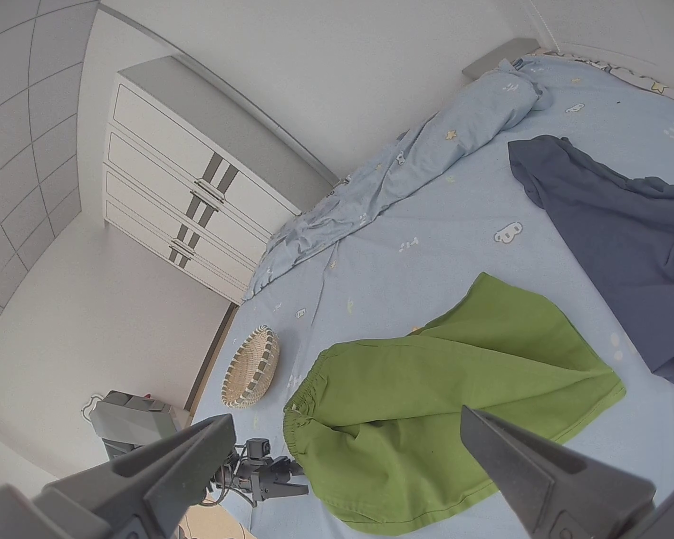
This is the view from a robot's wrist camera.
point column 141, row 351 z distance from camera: 253cm
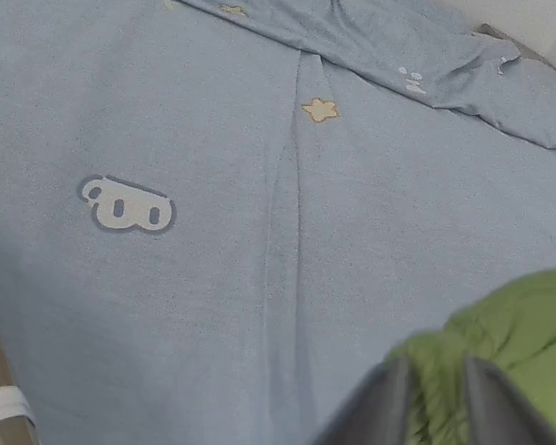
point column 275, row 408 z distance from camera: 16cm
